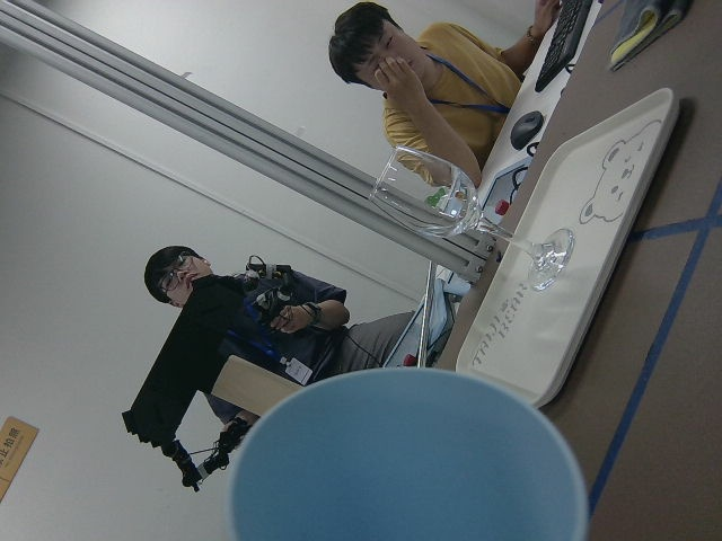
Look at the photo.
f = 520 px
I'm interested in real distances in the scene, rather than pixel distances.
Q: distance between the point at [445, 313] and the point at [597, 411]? 0.712 metres
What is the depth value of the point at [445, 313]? 1.075 metres
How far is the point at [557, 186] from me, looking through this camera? 0.615 metres
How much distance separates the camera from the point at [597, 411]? 0.363 metres
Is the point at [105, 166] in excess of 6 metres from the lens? no
